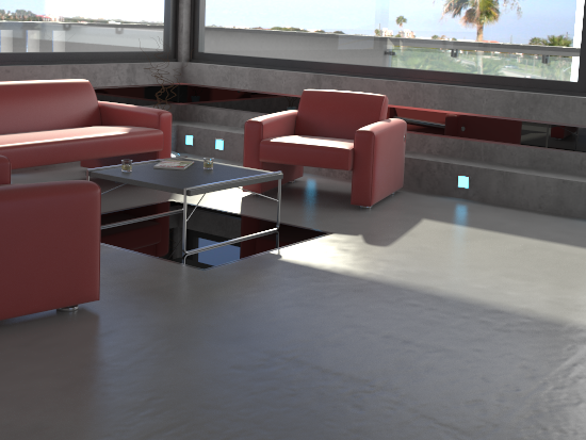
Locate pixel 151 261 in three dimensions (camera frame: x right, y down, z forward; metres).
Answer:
(-0.88, 0.26, 5.96)

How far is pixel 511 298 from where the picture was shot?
5495 mm

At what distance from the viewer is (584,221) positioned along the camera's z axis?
7728 millimetres

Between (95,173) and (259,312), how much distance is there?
6.88ft

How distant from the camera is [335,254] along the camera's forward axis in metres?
6.33

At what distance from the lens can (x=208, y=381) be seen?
162 inches

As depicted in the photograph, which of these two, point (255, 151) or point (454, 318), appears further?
point (255, 151)

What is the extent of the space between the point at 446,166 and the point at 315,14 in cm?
240

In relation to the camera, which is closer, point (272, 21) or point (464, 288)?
point (464, 288)

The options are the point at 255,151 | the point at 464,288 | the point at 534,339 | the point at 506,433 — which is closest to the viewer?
the point at 506,433

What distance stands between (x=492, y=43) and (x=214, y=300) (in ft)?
15.2

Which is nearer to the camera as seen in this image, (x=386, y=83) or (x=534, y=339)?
(x=534, y=339)

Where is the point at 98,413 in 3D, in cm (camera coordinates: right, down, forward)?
(-76, 75, 375)

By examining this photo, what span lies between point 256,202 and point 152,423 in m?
4.30

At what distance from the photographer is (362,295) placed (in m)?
5.43

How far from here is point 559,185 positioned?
791 centimetres

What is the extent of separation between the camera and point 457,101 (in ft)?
28.8

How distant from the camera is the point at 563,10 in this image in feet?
27.0

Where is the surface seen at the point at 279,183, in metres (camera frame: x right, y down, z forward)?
(-0.10, -0.27, 6.88)

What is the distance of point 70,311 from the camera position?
494 cm

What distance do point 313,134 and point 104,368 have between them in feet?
15.4

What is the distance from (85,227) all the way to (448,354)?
191 cm

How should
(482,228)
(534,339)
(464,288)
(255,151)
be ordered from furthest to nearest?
(255,151) > (482,228) > (464,288) > (534,339)
